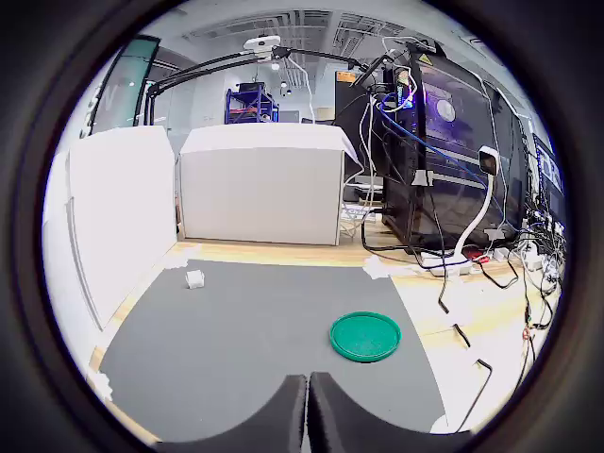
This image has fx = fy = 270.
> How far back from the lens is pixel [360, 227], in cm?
65.9 cm.
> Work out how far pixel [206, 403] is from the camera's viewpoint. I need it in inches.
It's 6.8 in away.
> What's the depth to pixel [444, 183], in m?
Its depth is about 0.462 m.
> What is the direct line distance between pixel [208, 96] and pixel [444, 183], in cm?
Best guess: 431.6 cm.
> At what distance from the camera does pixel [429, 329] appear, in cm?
It's 28.6 cm away.
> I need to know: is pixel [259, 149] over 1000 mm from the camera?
no
